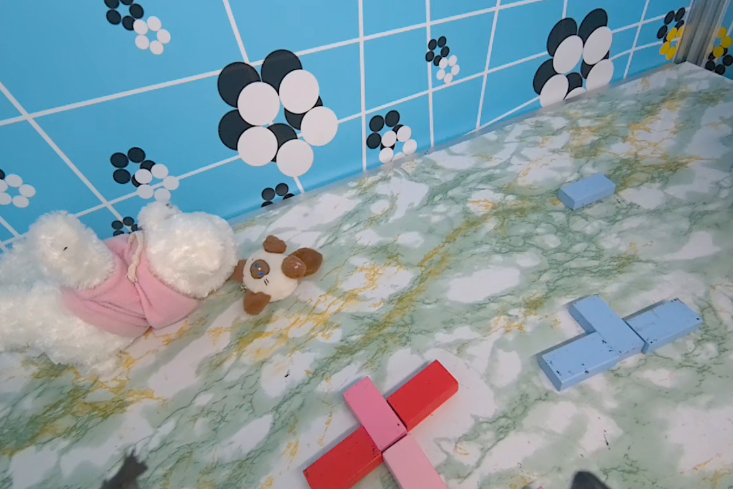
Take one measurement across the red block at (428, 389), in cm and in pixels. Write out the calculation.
Actual span ≈ 6.0 cm
Edge pixels: (397, 414), (449, 373)
Span in the image = √((449 - 397)² + (414 - 373)²) = 66 px
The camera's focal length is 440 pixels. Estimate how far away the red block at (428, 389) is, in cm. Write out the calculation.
Distance = focal length · actual span / span in the image = 440 · 6.0 / 66 = 40.0 cm
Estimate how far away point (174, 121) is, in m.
0.56
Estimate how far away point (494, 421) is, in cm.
38.3
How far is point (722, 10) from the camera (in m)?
0.74
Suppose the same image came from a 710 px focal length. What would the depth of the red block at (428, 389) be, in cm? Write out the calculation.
Distance = focal length · actual span / span in the image = 710 · 6.0 / 66 = 64.5 cm
